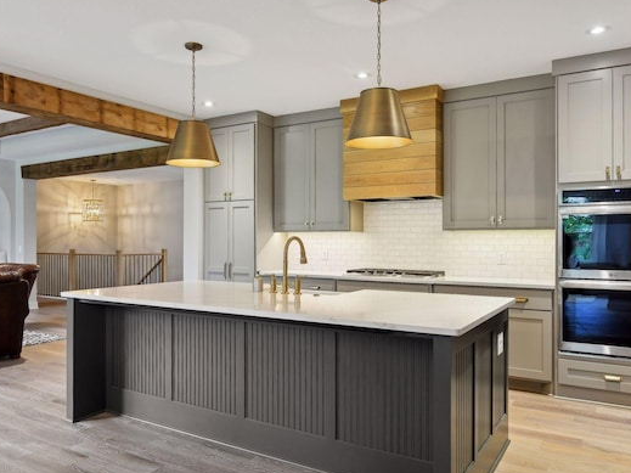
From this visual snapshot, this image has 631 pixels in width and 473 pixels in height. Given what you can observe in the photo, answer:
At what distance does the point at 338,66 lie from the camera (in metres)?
4.42

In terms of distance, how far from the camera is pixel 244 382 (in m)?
3.07

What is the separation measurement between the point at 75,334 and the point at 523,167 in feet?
12.7

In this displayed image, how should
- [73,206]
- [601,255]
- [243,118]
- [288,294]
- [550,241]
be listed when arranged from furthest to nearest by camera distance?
[73,206] > [243,118] > [550,241] > [601,255] > [288,294]

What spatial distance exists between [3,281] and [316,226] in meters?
3.33

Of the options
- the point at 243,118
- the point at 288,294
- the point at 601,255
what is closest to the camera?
the point at 288,294

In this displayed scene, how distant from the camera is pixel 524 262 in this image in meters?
4.87

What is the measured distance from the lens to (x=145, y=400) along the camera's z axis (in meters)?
3.52

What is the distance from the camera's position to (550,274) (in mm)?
4755

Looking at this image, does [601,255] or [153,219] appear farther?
[153,219]

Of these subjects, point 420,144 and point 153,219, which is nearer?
point 420,144

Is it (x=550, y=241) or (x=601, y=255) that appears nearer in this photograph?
(x=601, y=255)

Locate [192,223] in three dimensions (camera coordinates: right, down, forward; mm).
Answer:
(-1505, -163, 6369)

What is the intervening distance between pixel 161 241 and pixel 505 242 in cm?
973

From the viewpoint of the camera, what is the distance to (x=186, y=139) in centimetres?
347

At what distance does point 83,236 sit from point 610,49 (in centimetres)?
1207

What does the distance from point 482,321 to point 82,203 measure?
40.4 ft

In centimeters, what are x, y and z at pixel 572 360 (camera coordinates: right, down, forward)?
(203, 98, 413)

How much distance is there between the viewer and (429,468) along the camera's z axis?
2.48 meters

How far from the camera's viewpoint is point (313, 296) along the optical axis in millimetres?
3203

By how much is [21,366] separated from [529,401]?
187 inches

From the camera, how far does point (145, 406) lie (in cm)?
352

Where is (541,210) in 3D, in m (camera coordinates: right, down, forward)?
(1.97, -0.22, 4.55)
